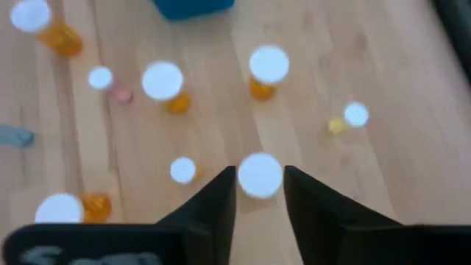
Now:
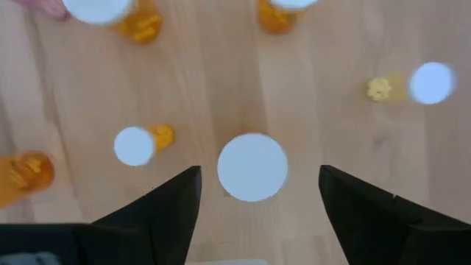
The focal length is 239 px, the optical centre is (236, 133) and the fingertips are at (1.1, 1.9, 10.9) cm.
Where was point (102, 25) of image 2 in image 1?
[162, 100]
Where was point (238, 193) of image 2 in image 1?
[253, 191]
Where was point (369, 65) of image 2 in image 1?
[326, 113]
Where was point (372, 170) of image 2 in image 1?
[344, 181]
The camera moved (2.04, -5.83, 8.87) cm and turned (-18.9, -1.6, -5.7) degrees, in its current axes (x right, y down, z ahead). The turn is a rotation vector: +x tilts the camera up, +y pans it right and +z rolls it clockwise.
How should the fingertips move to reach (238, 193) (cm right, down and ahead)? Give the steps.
Match in image 1: (253, 191)
Lens distortion: small
Corrected for the turn = (253, 191) rotated by (18.9, 1.6, 5.7) degrees = (257, 113)
Shift in y = 113 - 193 = -80 px
Pixels from centre = 113 - 133 = -20 px
Depth = (focal length · move down - pixels from centre · move ahead) / shift = (239 · (-5.83) - (-20) · 8.87) / (-80) = (-1393.37 - (-177.4)) / (-80) = -1215.97 / (-80) = 15.2 cm
Right of the camera = (x - centre x) · depth / focal length = (238 - 236) · 15.2 / 239 = 0.1 cm
Down from the camera = (y - centre y) · depth / focal length = (193 - 133) · 15.2 / 239 = 3.8 cm
From the fingertips = (right, down, depth) - fingertips = (0.1, 3.8, 15.2) - (1.1, 1.9, 10.9) = (-1.0, 1.9, 4.3) cm
Between the fingers? no
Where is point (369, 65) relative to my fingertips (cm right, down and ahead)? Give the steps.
Match in image 1: (326, 113)
Lens distortion: small
Corrected for the turn = (326, 113) rotated by (18.9, 1.6, 5.7) degrees = (347, 38)
Shift in y = 38 - 65 = -27 px
Pixels from centre = 38 - 133 = -95 px
Depth = (focal length · move down - pixels from centre · move ahead) / shift = (239 · (-5.83) - (-95) · 8.87) / (-27) = (-1393.37 - (-842.65)) / (-27) = -550.72 / (-27) = 20.4 cm
Right of the camera ≈ 11.5 cm
Down from the camera ≈ -5.9 cm
From the fingertips = (right, down, depth) - fingertips = (11.5, -5.9, 20.4) - (1.1, 1.9, 10.9) = (10.4, -7.8, 9.5) cm
Between the fingers? no
